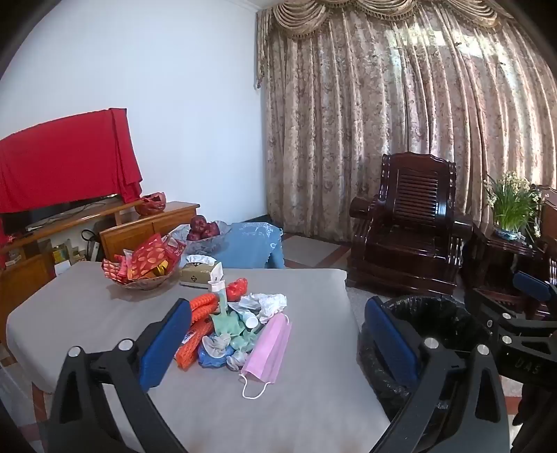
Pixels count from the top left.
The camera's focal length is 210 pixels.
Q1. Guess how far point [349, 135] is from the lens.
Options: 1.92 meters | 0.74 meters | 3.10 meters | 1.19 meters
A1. 1.92 meters

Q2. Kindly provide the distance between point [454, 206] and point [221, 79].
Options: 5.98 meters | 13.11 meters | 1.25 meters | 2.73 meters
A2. 2.73 meters

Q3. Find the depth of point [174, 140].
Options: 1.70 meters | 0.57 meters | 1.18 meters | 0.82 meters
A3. 1.70 meters

